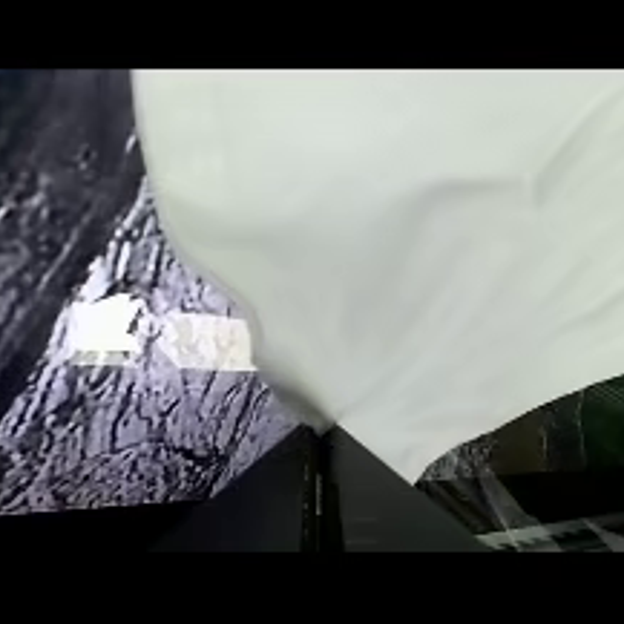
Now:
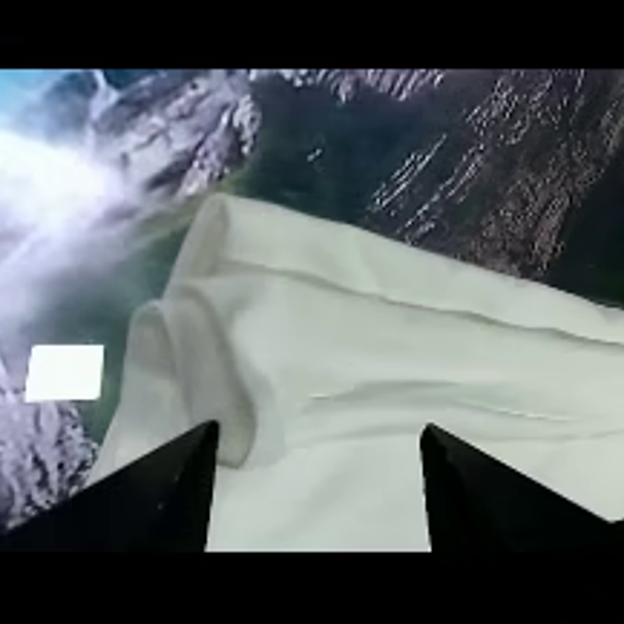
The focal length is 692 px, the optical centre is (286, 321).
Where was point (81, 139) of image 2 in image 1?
out of view
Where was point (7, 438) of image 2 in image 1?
out of view
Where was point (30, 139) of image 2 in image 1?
out of view
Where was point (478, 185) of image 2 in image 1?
out of view
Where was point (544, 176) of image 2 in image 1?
out of view
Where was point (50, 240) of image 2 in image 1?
out of view
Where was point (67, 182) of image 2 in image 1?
out of view
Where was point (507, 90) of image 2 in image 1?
out of view
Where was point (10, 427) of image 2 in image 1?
out of view
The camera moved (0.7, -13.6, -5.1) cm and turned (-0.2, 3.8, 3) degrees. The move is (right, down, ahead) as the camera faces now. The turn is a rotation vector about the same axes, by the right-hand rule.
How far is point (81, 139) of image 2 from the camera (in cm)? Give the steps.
Same point in image 1: out of view, so can't triangulate
Depth by eye ≈ 18.5 cm
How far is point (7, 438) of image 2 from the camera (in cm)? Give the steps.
Same point in image 1: out of view, so can't triangulate
Depth by eye ≈ 20.5 cm
